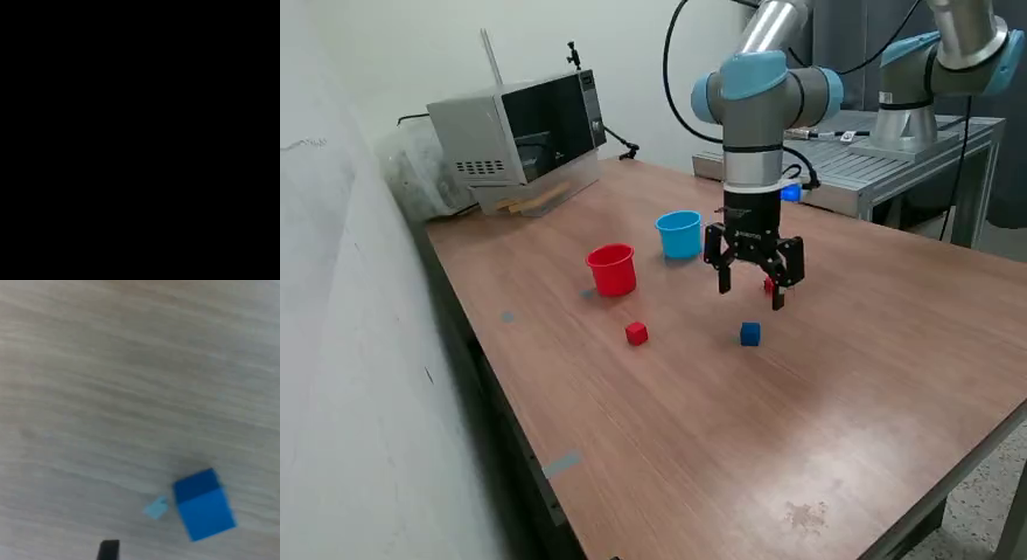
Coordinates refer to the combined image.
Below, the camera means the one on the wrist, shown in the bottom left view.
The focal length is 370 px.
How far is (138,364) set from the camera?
19.5cm

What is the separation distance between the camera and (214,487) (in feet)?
0.63

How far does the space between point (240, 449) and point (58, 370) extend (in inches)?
4.32

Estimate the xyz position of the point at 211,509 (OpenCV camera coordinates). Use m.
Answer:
(0.037, 0.047, 0.191)

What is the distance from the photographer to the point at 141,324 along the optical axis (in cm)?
18.8

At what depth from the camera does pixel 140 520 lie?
22.3 cm

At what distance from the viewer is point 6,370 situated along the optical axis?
0.20 meters

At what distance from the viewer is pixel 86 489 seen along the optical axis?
0.711 ft

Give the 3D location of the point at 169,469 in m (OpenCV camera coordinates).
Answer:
(0.017, 0.029, 0.212)

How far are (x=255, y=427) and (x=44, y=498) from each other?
0.13 metres

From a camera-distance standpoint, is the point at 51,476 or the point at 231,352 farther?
the point at 51,476

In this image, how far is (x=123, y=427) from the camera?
0.20 metres

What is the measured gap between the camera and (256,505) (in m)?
0.22

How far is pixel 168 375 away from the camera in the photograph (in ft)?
0.64

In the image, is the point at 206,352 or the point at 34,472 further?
the point at 34,472

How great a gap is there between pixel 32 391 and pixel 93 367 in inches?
1.40

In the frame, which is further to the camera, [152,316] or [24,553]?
[24,553]

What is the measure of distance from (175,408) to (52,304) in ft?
0.27

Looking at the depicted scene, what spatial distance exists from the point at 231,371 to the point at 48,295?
101 millimetres

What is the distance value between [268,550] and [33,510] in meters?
0.15

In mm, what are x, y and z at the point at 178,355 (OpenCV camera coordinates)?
(20, -34, 193)
